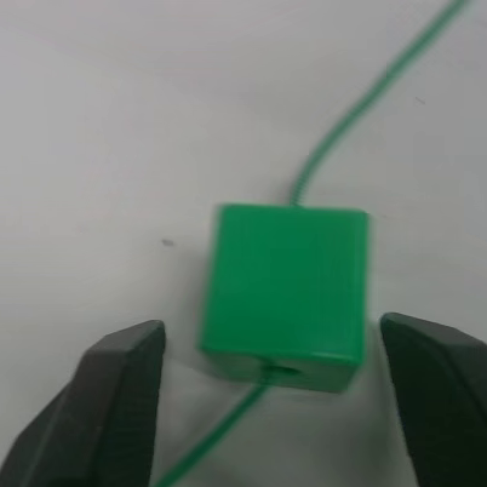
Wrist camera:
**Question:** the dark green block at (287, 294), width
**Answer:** approx. 28 mm

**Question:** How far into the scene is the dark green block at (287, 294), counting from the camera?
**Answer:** approx. 85 mm

